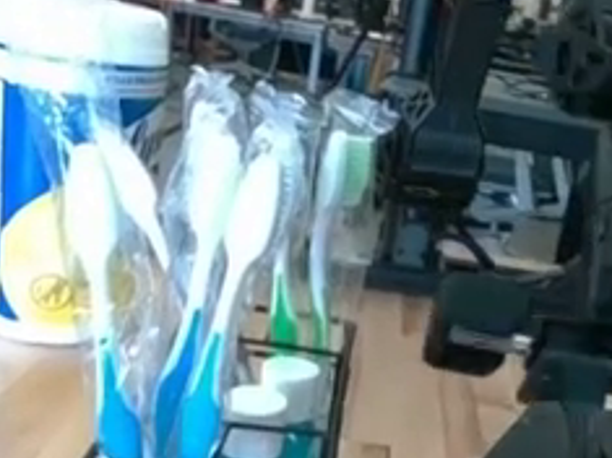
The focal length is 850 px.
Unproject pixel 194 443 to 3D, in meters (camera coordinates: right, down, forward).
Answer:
(-0.033, 0.066, 0.269)

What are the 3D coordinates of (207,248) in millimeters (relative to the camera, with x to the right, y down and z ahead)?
(-27, 6, 260)

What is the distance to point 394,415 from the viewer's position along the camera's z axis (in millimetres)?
498

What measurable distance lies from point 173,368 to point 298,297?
0.251 ft

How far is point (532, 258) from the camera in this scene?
2.453ft

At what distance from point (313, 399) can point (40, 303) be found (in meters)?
0.262

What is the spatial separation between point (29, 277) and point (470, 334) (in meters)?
0.278

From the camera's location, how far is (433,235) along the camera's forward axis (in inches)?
28.27

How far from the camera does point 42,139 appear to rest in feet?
1.692

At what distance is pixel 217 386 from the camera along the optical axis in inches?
10.50

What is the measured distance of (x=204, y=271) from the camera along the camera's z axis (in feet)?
0.857

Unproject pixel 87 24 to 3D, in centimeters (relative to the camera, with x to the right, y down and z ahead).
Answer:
(-11.4, -11.0, 50.5)

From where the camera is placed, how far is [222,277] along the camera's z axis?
0.259 meters

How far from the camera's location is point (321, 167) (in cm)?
31.4

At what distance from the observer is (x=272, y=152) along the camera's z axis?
270 mm

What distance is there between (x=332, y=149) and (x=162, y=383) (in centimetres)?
10.0
